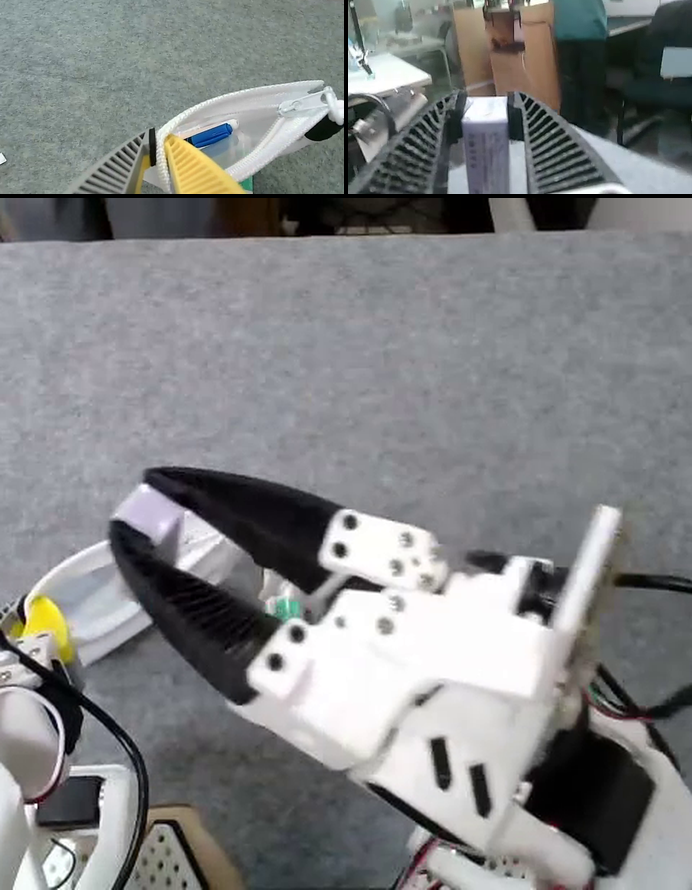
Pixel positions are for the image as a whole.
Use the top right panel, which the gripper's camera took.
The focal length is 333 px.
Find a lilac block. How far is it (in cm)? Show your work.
Position in the image: (487, 147)
Endpoints: (465, 163), (509, 160)
Span in pixels = √((509 − 465)² + (163 − 160)²) = 44 px
Real span ≈ 1.6 cm
Distance = focal length × real span ÷ span in pixels = 333 × 1.6 ÷ 44 = 12.1 cm
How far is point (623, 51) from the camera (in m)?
2.291
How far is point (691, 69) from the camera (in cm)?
170.2
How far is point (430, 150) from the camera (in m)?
0.097
